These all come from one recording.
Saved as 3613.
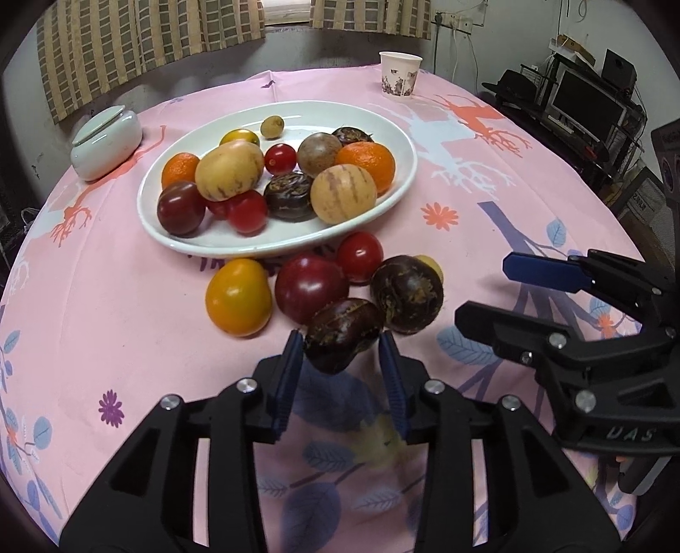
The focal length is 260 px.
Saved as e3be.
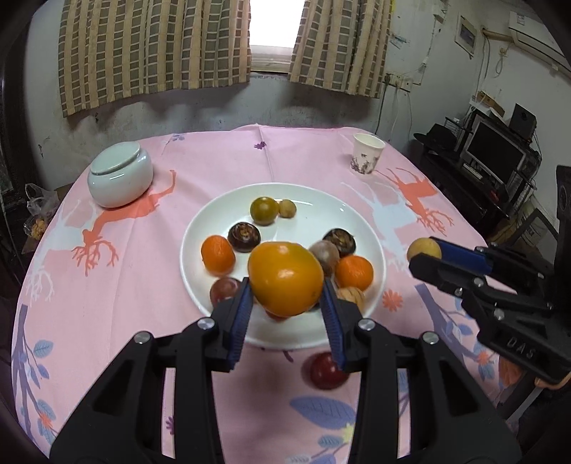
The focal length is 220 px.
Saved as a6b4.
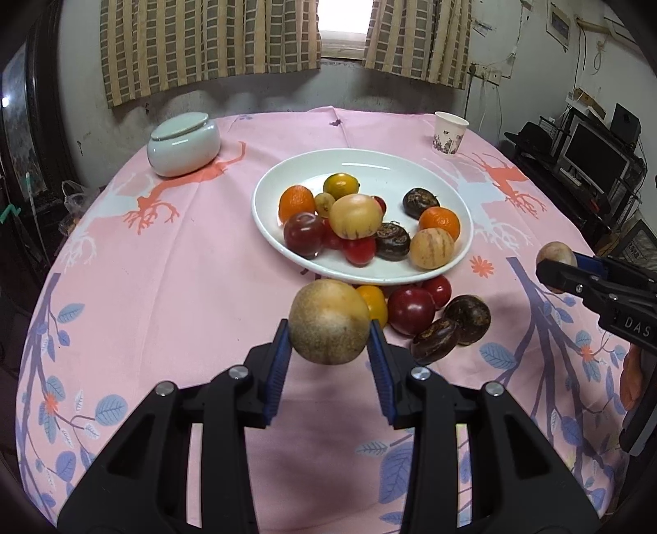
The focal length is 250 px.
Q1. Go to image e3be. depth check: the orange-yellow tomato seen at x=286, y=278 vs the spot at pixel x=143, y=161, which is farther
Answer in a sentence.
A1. The spot at pixel x=143, y=161 is further away.

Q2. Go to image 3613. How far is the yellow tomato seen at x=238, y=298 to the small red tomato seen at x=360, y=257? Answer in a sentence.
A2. It's about 72 millimetres.

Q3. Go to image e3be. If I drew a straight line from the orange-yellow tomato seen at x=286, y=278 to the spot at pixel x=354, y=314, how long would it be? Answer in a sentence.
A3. That's roughly 35 millimetres.

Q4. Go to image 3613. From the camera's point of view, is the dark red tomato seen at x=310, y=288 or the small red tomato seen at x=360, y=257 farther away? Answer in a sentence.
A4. The farther one is the small red tomato.

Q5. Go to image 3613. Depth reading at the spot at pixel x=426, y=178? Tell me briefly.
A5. About 237 millimetres from the camera.

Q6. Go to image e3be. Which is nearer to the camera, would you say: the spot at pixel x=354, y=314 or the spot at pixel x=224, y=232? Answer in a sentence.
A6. It's the spot at pixel x=354, y=314.

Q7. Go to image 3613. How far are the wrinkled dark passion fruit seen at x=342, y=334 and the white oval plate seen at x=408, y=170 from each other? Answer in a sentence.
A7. It's about 138 millimetres.

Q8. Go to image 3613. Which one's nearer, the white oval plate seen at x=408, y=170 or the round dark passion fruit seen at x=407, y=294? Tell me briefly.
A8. The round dark passion fruit.

